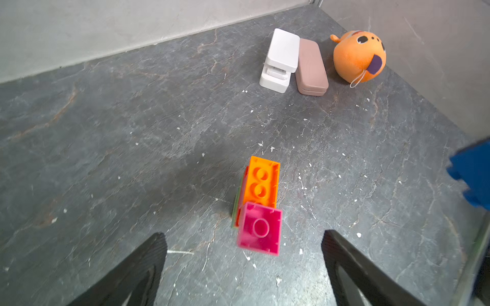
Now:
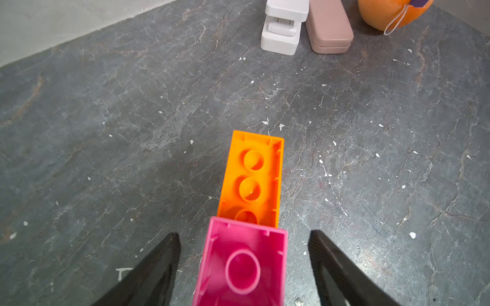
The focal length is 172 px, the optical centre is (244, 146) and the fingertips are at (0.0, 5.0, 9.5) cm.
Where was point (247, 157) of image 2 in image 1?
[258, 172]
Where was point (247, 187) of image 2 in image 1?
[258, 189]
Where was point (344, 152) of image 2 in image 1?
[317, 172]
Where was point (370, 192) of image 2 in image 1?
[332, 203]
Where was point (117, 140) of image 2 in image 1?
[143, 148]
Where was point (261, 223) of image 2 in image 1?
[269, 206]
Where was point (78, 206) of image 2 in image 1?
[110, 199]
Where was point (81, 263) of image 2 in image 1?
[113, 244]
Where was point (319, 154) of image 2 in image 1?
[299, 172]
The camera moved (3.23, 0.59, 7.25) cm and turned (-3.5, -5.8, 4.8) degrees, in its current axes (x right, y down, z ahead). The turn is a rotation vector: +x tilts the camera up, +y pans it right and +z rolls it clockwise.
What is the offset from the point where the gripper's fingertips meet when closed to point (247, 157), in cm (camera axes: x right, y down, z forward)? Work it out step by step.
In image 1: (258, 172)
Lens distortion: small
Without the rotation = (258, 172) rotated by (3.5, 5.8, -4.8) degrees = (277, 160)
Shift in x = 277 − 247 = 30 px
Pixels from centre = 277 − 244 = 33 px
Depth = (focal length × move right − pixels from centre × move ahead) / shift = (172 × 3.23 − 33 × 7.25) / 30 = (555.56 − 239.25) / 30 = 316.31 / 30 = 10.5 cm
Right of the camera = (x − centre x) × depth / focal length = (247 − 244) × 10.5 / 172 = 0.2 cm
Down from the camera = (y − centre y) × depth / focal length = (157 − 146) × 10.5 / 172 = 0.7 cm
Offset = (right, down, depth) − fingertips = (0.2, 0.7, 10.5) − (0.0, 5.0, 9.5) = (0.2, -4.3, 1.0) cm
Between the fingers? no
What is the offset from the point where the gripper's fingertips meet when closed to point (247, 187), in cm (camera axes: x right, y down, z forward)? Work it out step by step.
In image 1: (258, 189)
Lens distortion: small
Without the rotation = (258, 189) rotated by (3.5, 5.8, -4.8) degrees = (279, 176)
Shift in x = 279 − 247 = 32 px
Pixels from centre = 279 − 244 = 35 px
Depth = (focal length × move right − pixels from centre × move ahead) / shift = (172 × 3.23 − 35 × 7.25) / 32 = (555.56 − 253.75) / 32 = 301.81 / 32 = 9.4 cm
Right of the camera ≈ 0.2 cm
Down from the camera ≈ 2.1 cm
Offset = (right, down, depth) − fingertips = (0.2, 2.1, 9.4) − (0.0, 5.0, 9.5) = (0.2, -2.9, -0.1) cm
Between the fingers? no
